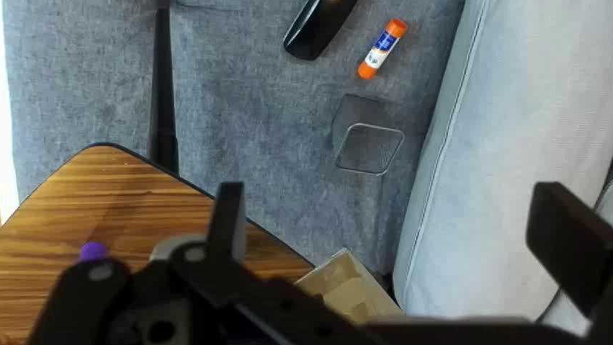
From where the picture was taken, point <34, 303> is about 38.5 cm away.
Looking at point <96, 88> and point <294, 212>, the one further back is point <294, 212>.
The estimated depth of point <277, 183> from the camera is 90.9 cm.
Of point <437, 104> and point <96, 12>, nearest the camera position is point <96, 12>.
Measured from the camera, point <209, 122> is 82.5 cm away.
